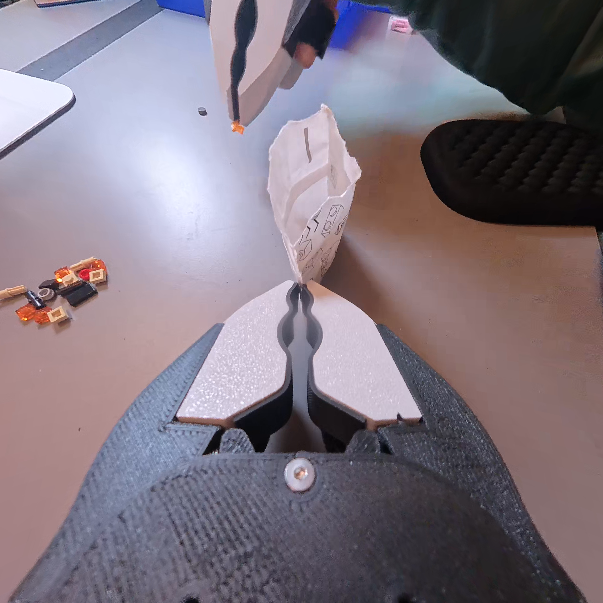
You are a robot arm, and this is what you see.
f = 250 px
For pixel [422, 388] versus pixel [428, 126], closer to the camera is pixel [422, 388].
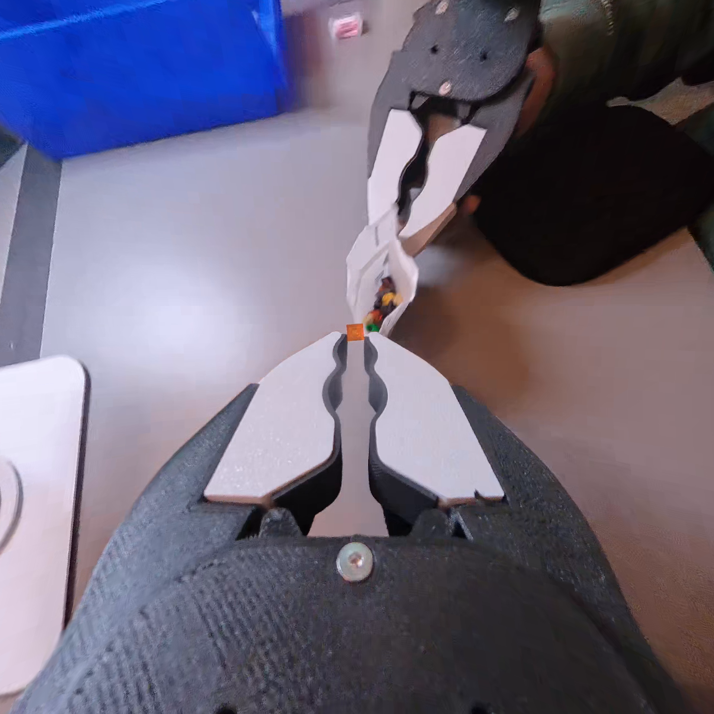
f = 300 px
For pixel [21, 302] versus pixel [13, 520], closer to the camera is pixel [13, 520].
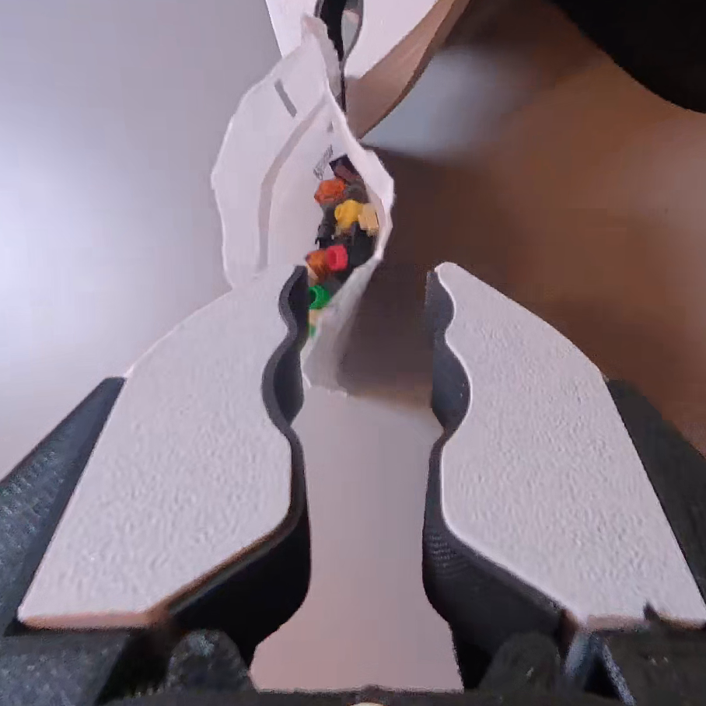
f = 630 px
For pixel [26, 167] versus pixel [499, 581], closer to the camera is pixel [499, 581].
